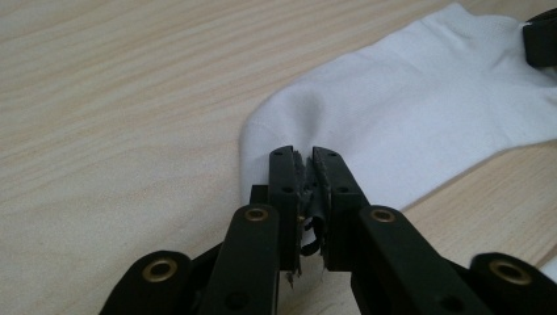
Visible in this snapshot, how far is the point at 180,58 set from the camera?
0.135m

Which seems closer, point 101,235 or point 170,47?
point 101,235

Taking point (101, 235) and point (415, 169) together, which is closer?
point (101, 235)

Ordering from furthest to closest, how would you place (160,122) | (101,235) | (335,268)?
(160,122) > (101,235) > (335,268)

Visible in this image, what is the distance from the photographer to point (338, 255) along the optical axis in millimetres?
76

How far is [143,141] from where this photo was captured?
0.379ft

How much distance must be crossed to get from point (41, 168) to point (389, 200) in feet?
0.431

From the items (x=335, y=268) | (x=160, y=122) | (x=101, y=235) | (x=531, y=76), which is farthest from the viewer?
(x=531, y=76)

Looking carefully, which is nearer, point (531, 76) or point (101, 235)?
point (101, 235)

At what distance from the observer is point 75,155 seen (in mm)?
110

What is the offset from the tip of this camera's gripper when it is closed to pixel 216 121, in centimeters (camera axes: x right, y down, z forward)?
(-3.7, -2.3, 1.0)

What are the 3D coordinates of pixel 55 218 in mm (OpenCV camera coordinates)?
(-79, 21, 100)

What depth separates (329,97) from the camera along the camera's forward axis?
4.56 inches

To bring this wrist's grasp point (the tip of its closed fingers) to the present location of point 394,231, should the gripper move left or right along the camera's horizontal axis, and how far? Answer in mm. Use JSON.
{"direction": "right", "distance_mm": 16}

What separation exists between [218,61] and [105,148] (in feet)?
0.209

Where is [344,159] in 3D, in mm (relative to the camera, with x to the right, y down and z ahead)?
(24, 1, 105)

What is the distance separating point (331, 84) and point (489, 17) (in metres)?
0.125

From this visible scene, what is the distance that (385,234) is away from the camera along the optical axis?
0.063m

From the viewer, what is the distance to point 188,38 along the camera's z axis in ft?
0.462

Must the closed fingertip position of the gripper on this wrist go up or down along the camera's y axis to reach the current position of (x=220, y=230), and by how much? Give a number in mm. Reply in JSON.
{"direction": "down", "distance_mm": 19}

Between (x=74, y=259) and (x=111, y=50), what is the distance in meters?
0.093

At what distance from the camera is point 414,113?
0.400 ft

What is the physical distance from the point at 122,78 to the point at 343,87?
0.320 ft

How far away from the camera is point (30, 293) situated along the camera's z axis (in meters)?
0.090

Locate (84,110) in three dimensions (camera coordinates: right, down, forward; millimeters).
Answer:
(-81, -20, 118)

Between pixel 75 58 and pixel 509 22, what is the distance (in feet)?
0.766

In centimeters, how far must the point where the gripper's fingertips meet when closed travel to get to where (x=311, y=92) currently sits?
3.4
